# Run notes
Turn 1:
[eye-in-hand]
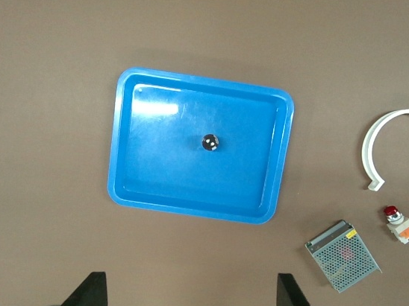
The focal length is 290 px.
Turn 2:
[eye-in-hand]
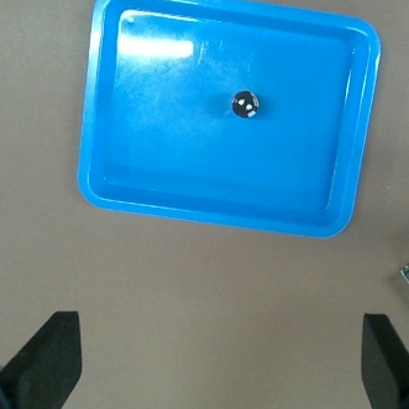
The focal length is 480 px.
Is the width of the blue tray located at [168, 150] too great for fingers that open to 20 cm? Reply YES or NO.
YES.
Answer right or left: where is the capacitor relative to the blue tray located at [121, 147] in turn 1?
right
